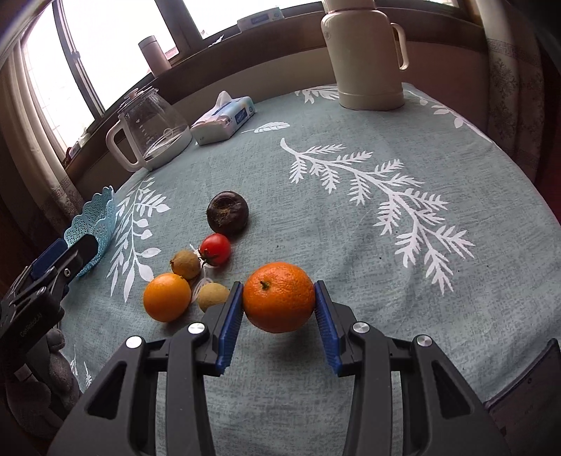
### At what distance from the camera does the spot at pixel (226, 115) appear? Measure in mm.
~371 millimetres.

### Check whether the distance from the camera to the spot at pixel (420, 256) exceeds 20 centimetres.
Nope.

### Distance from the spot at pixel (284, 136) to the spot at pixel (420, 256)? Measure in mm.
~248 millimetres.

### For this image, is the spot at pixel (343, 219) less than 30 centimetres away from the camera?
Yep.

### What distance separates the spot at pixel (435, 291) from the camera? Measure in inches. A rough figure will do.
~4 inches.

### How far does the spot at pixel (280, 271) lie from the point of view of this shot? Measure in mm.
~109 millimetres.

